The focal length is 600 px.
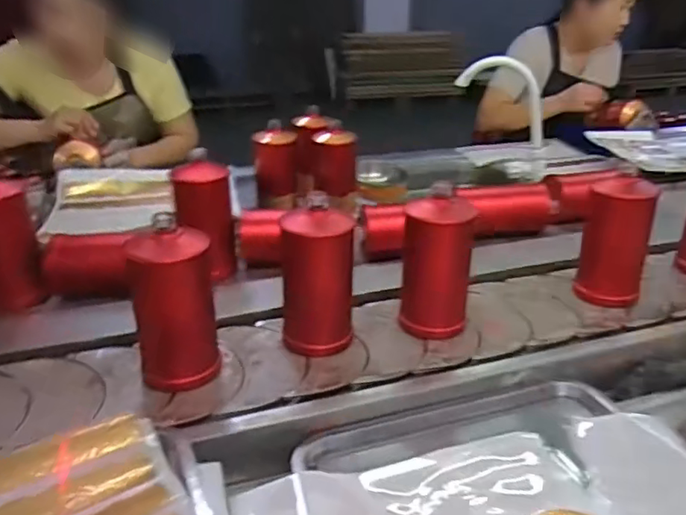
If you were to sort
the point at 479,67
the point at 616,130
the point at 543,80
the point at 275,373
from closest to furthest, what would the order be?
the point at 275,373 < the point at 479,67 < the point at 616,130 < the point at 543,80

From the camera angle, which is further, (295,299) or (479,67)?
(479,67)

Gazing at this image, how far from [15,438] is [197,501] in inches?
9.90

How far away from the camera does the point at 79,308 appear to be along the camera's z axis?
2.929 feet

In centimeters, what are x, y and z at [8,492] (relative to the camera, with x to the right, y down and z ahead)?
(-27.8, 19.5, 50.3)

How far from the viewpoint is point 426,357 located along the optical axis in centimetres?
71.7

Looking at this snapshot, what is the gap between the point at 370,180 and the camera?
1452 mm

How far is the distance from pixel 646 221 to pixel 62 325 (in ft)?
2.68

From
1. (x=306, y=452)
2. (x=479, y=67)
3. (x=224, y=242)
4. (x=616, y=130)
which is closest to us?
(x=306, y=452)

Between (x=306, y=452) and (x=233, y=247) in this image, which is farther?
(x=233, y=247)

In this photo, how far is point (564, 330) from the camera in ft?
2.50

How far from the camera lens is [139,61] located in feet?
4.61

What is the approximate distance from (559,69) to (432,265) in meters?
1.30

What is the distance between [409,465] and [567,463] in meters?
0.16

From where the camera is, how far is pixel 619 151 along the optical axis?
1.48 metres

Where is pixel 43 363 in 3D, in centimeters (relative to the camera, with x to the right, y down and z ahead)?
(-35.2, 12.4, 71.1)

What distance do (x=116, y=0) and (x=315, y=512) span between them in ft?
4.70

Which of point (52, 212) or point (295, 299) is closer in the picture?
point (295, 299)

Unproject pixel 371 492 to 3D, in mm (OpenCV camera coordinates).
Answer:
(27, 219, 555)

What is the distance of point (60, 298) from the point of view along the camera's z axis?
88.8 centimetres

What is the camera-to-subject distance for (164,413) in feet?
2.11

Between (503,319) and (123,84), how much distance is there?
108.3cm

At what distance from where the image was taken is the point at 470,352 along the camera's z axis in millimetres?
721
